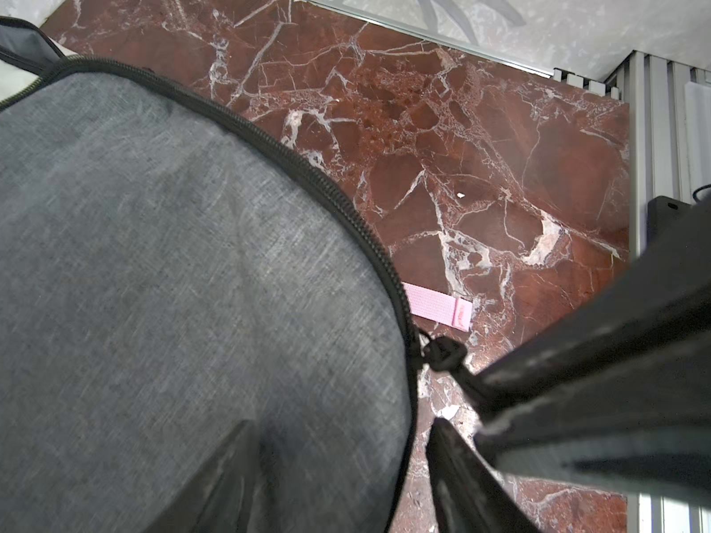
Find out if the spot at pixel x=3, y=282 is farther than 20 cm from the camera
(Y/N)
N

